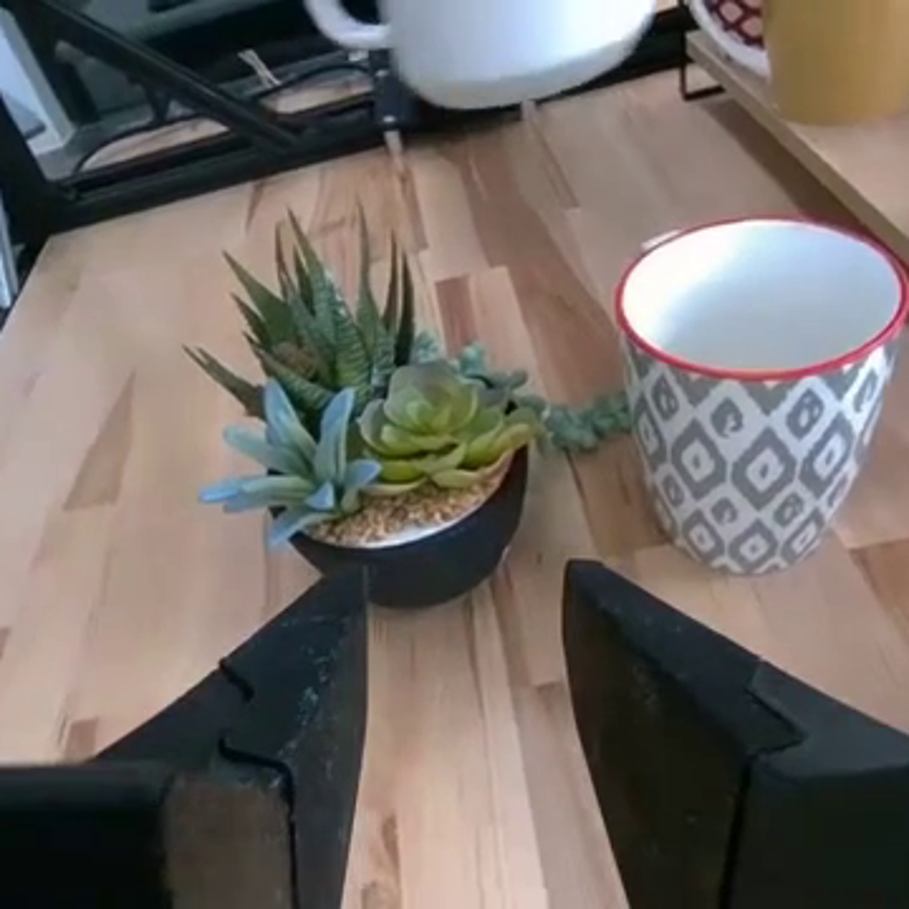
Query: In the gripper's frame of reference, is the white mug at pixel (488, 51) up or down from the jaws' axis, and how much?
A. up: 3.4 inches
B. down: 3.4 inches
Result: A
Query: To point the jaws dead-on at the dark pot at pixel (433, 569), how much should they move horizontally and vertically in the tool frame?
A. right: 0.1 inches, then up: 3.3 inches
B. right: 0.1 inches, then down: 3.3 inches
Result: B
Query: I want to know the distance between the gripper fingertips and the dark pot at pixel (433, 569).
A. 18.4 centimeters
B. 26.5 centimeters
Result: A
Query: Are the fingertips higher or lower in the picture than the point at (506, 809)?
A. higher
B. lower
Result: A
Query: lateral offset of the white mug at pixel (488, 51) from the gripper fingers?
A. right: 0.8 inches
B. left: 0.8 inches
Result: A
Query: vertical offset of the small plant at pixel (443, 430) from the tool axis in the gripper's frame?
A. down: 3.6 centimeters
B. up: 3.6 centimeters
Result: A
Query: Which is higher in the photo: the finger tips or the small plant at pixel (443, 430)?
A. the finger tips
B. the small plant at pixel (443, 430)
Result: B
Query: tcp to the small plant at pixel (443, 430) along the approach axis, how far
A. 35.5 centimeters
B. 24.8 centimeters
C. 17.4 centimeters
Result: C
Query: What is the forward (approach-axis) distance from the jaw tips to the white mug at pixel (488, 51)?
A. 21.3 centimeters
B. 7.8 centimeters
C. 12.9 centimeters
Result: A
